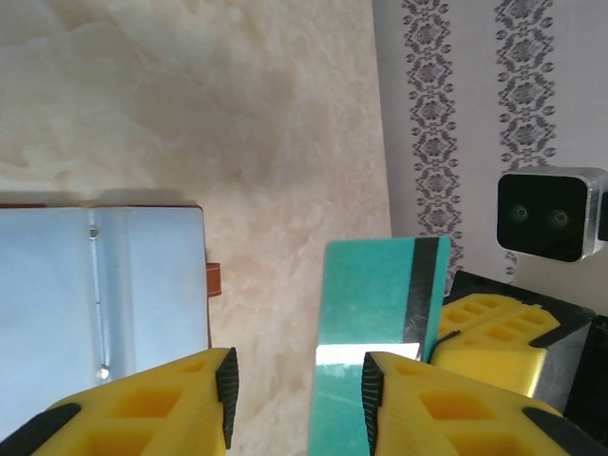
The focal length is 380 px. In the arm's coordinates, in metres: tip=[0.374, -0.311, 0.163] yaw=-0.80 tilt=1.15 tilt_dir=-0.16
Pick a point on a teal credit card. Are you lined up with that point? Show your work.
Teal credit card: pixel (383, 284)
Where the gripper would land, going straight down: (29, 327)
Gap right in the image ≈ 0.035 m
Gap up in the image ≈ 0.020 m
Image right, in the arm's axes = (cos(yaw), sin(yaw)) = (cos(-0.80), sin(-0.80)) = (0.697, -0.717)
Image up, in the arm's axes = (-sin(yaw), cos(yaw)) = (0.717, 0.697)
Move = gap right · image right + gap up · image up = 0.035 · (0.697, -0.717) + 0.020 · (0.717, 0.697) = (0.039, -0.011) m
Goal = tip + move = (0.374, -0.311) + (0.039, -0.011) = (0.413, -0.322) m
Distance to move = √(0.039² + (-0.011)²) = 0.041 m
Lined up (within 0.02 m)? 0.041 ≥ 0.02, so no
